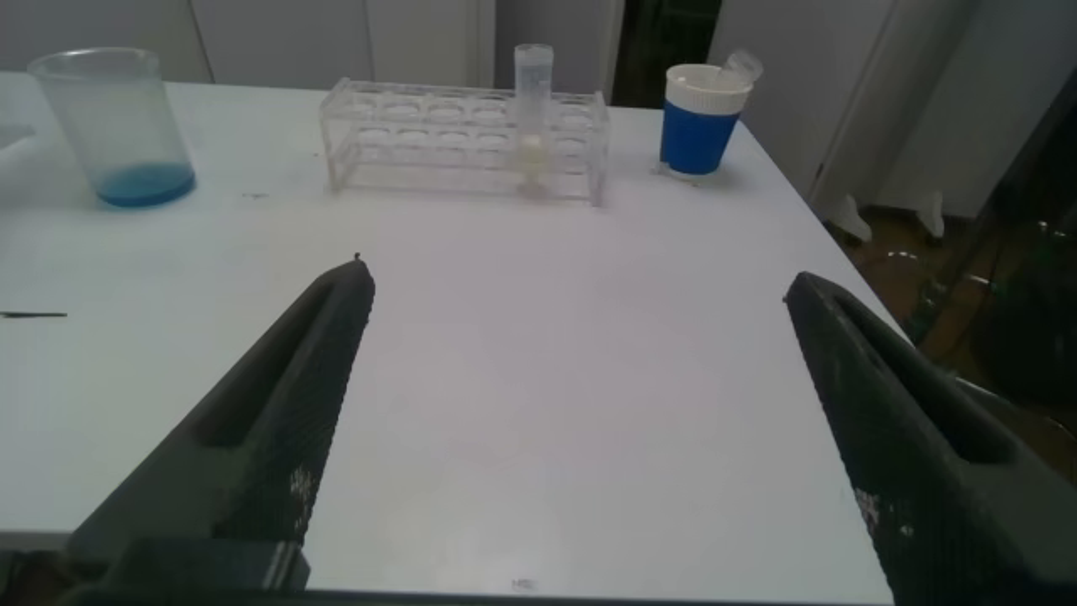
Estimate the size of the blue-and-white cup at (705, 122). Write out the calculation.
Actual span ≈ 10.0 cm
Edge pixels: (701, 173), (711, 66)
Span in pixels = √((711 - 701)² + (173 - 66)²) = 107 px
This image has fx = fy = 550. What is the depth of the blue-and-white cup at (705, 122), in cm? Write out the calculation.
Distance = focal length · actual span / span in pixels = 550 · 10.0 / 107 = 51.4 cm
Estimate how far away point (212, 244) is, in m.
0.409
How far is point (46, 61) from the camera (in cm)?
39.6
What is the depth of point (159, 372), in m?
0.313
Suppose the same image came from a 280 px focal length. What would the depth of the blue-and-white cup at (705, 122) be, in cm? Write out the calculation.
Distance = focal length · actual span / span in pixels = 280 · 10.0 / 107 = 26.2 cm
